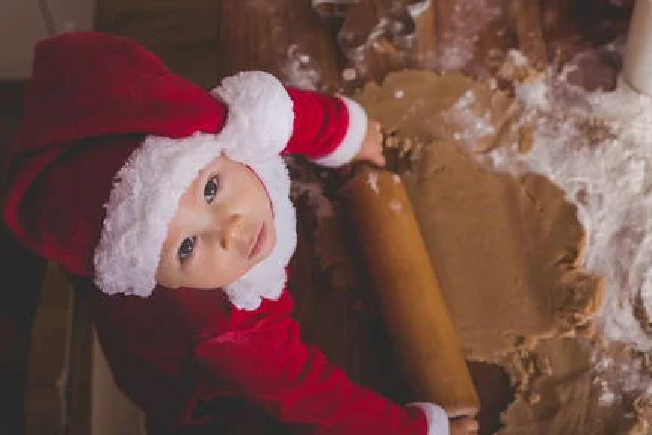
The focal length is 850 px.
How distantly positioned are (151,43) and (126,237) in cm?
136

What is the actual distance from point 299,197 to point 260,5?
1.00 feet

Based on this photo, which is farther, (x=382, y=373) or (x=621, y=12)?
(x=621, y=12)

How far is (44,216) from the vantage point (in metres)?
0.73

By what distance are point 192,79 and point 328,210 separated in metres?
1.00

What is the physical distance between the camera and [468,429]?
0.89m

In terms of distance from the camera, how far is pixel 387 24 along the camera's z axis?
1.14 meters

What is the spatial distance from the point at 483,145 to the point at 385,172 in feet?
0.47

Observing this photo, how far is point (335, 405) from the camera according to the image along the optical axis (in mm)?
865

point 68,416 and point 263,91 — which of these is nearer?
point 263,91

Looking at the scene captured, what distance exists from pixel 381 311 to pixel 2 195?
606mm

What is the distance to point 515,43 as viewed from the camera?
112 cm

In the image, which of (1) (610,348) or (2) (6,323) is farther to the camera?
(2) (6,323)

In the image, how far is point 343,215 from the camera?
1019mm

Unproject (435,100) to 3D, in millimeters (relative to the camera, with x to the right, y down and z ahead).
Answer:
(141, -151, 1093)

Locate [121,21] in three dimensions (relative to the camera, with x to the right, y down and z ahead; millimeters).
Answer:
(-483, -462, 2044)

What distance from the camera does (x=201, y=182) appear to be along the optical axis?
770mm

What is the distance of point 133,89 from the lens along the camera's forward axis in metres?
0.75

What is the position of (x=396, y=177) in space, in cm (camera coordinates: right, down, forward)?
(8, -5, 100)

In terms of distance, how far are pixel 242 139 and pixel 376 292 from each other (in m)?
0.24

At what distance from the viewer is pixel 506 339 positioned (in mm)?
938
